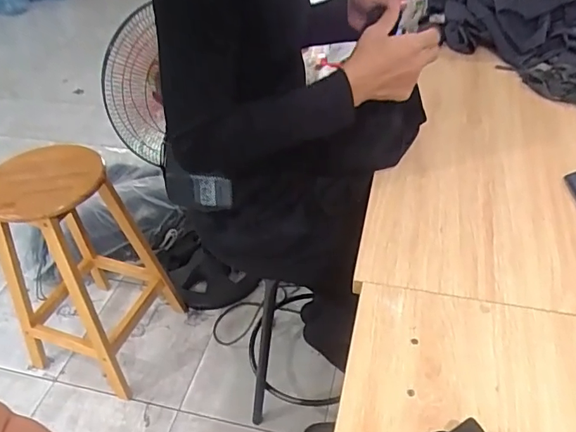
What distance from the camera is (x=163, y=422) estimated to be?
1320mm

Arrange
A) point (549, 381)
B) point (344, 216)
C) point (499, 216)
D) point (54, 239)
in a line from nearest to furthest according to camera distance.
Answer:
point (549, 381) → point (499, 216) → point (344, 216) → point (54, 239)

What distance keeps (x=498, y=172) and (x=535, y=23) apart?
17.90 inches

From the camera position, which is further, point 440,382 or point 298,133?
point 298,133

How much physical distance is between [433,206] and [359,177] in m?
0.147

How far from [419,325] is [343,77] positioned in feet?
1.114

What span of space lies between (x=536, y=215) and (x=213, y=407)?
3.203 feet

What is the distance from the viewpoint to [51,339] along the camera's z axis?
1.287 m

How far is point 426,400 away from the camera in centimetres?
52.4

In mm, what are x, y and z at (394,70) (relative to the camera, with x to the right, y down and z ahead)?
(152, -208, 708)

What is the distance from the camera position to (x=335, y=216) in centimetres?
82.6

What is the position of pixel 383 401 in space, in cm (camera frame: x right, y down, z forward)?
(10.0, 19.6, 52.4)

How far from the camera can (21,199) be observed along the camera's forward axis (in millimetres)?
1039

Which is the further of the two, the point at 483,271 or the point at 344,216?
the point at 344,216

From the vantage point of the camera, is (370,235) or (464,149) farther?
(464,149)

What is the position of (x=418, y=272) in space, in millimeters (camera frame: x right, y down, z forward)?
(173, 74, 659)

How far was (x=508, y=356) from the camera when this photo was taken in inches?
21.75

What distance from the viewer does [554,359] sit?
54.7 cm

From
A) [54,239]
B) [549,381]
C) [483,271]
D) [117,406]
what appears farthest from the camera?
[117,406]

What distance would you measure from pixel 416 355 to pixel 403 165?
36.7cm

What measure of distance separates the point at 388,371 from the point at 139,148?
0.929 metres

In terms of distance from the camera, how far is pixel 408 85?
0.715 metres

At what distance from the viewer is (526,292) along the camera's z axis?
0.623 meters
